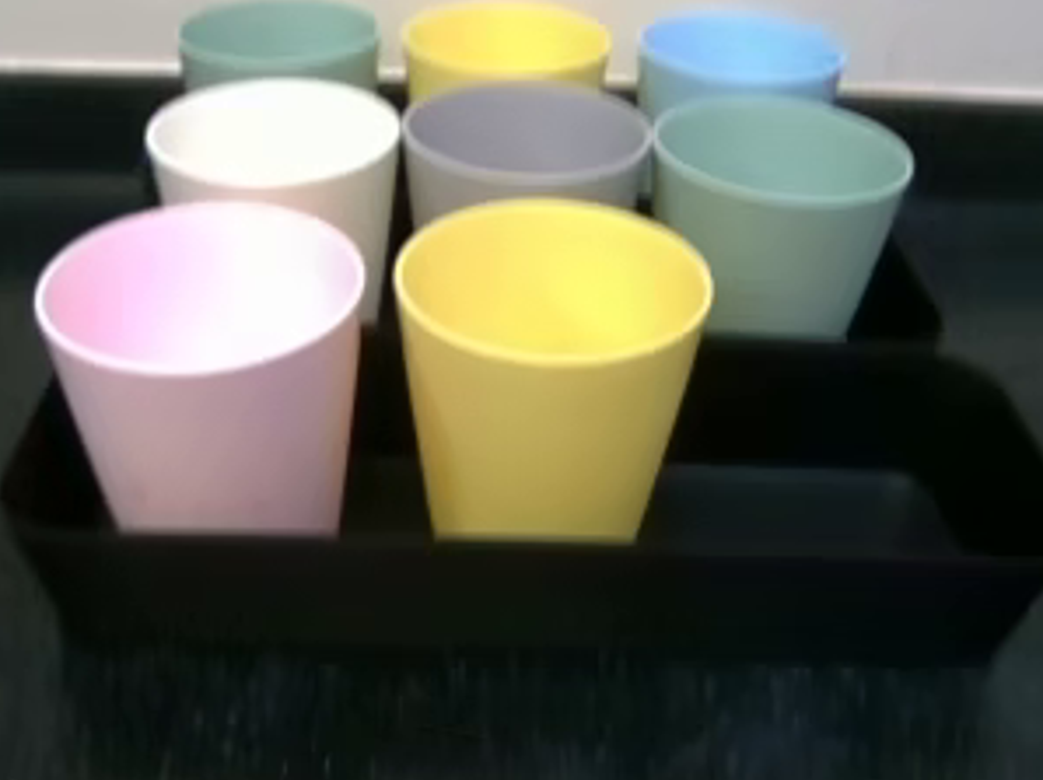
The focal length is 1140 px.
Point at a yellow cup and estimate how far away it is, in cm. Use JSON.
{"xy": [551, 292], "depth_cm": 29.7}
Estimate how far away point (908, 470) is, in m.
0.344
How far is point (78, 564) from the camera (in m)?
0.264
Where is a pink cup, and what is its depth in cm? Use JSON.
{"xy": [201, 295], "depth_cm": 28.8}
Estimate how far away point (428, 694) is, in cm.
27.9
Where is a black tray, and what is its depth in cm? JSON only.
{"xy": [862, 515], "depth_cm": 33.4}
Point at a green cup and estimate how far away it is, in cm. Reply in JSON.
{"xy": [817, 159], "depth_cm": 37.2}
